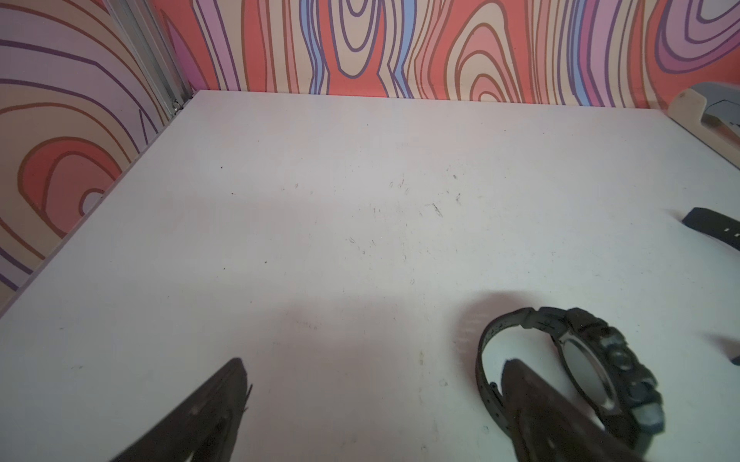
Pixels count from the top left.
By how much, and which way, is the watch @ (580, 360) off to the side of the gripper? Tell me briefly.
0.115 metres right, more or less.

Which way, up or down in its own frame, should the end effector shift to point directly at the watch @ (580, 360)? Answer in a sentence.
Move down.

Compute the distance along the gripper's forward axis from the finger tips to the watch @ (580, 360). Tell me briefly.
Approx. 0.034 metres.

